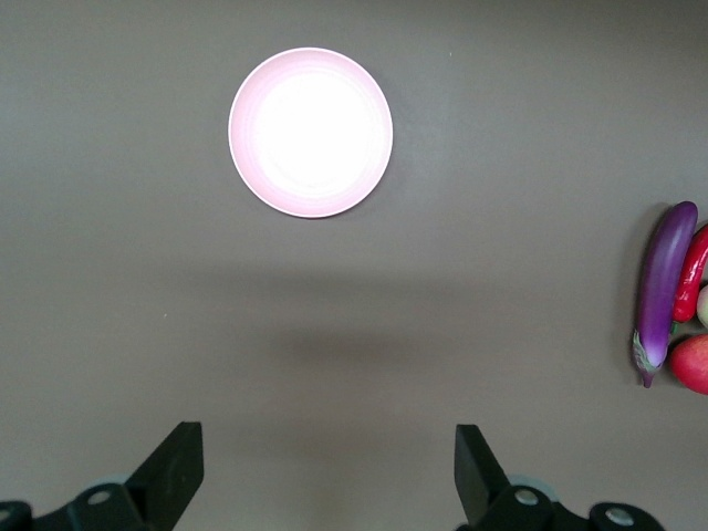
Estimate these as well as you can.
Q1. How long is the long glossy purple eggplant located at column 669, row 243, as best you can tell?
A1. 22.7 centimetres

Q2. Does the pink plate located at column 311, row 126 have a width larger than 8 centimetres?
A2. Yes

Q3. how far is the pink plate located at column 311, row 126 from the long glossy purple eggplant located at column 669, row 243 in real life
A3. 47.1 centimetres

